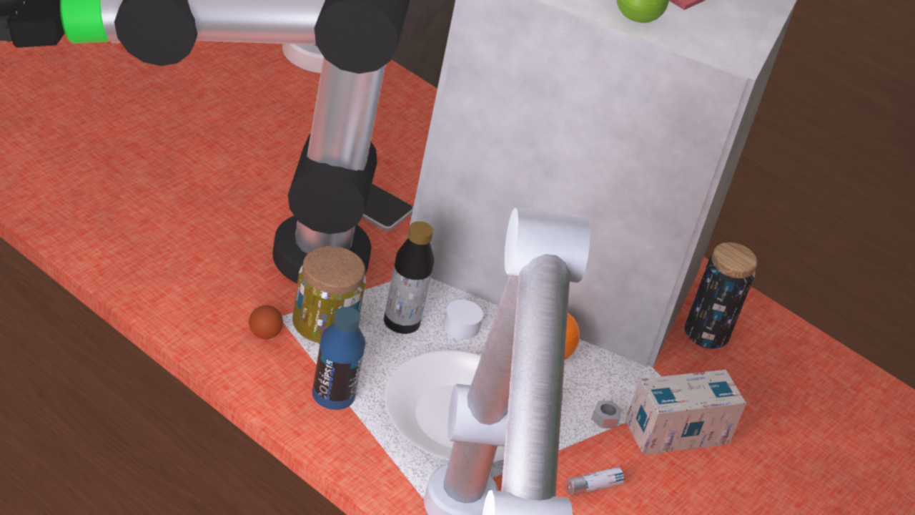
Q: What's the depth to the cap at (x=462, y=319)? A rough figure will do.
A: around 7 ft
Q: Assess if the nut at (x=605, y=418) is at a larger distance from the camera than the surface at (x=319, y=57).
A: no
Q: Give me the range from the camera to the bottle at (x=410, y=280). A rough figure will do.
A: around 6 ft
